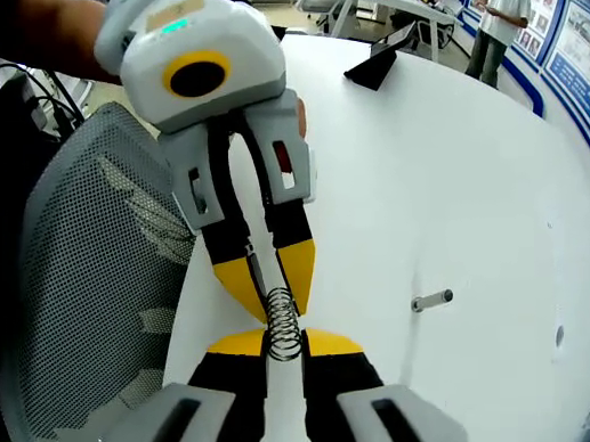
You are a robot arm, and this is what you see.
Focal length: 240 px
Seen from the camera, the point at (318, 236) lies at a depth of 25.2 centimeters.
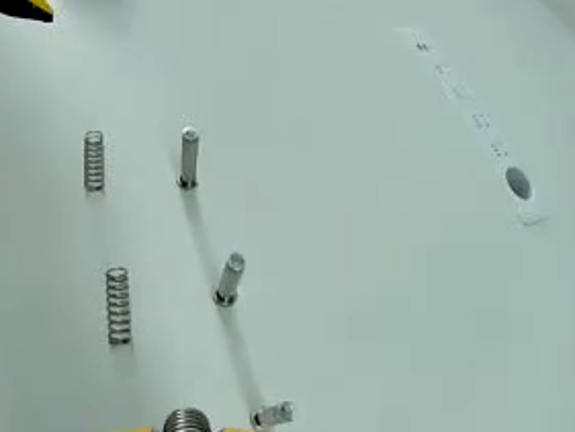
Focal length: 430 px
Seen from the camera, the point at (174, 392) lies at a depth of 24.9 centimeters.
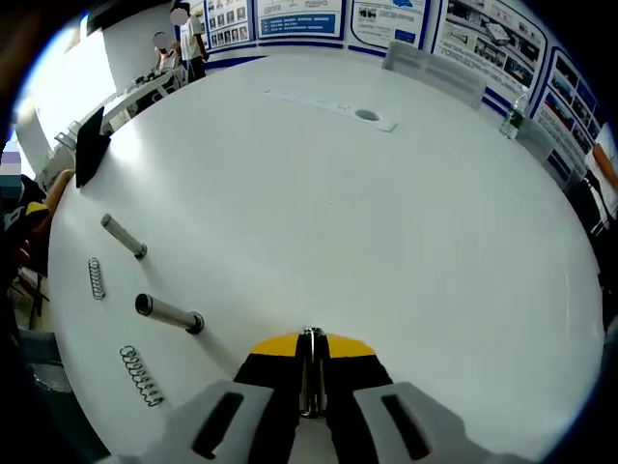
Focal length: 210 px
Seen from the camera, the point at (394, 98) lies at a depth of 34.8 centimeters.
